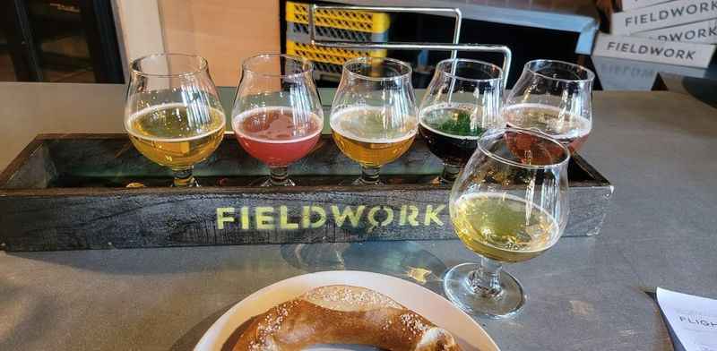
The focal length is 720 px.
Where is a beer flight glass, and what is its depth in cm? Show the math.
Position in the image: (505, 216)
Edges: (475, 312), (532, 132)
Apparent size = √((532 - 475)² + (312 - 132)²) = 189 px
Actual size ≈ 11.4 cm
Depth = focal length · actual size / apparent size = 720 · 11.4 / 189 = 43.4 cm
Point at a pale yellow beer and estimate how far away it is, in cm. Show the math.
Position in the image: (504, 226)
Edges: (451, 214), (557, 238)
Apparent size = √((557 - 451)² + (238 - 214)²) = 109 px
Actual size ≈ 6.5 cm
Depth = focal length · actual size / apparent size = 720 · 6.5 / 109 = 42.9 cm
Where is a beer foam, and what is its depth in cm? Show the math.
Position in the image: (515, 204)
Edges: (464, 193), (559, 237)
Apparent size = √((559 - 464)² + (237 - 193)²) = 105 px
Actual size ≈ 6.2 cm
Depth = focal length · actual size / apparent size = 720 · 6.2 / 105 = 42.5 cm
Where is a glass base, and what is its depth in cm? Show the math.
Position in the image: (479, 297)
Edges: (443, 281), (522, 304)
Apparent size = √((522 - 443)² + (304 - 281)²) = 82 px
Actual size ≈ 5.2 cm
Depth = focal length · actual size / apparent size = 720 · 5.2 / 82 = 45.7 cm
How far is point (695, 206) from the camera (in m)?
0.560
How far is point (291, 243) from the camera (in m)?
0.486
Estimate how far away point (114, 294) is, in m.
0.436
